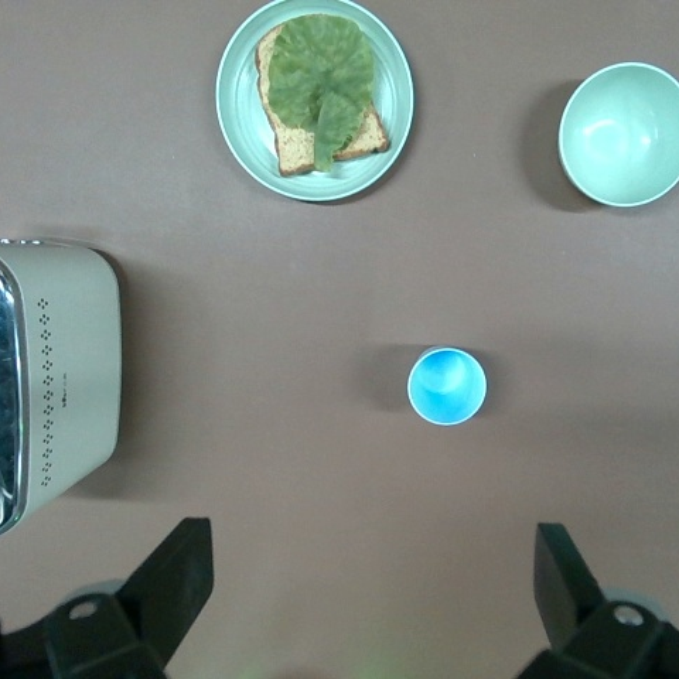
(1) To nest the toaster onto the sky-blue cup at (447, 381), which horizontal direction must the toaster move as the camera sees it: right or left?
Solution: Right.
(2) Reading this image like a line of English text, which would you reach first, the sky-blue cup or the toaster?
Solution: The toaster.
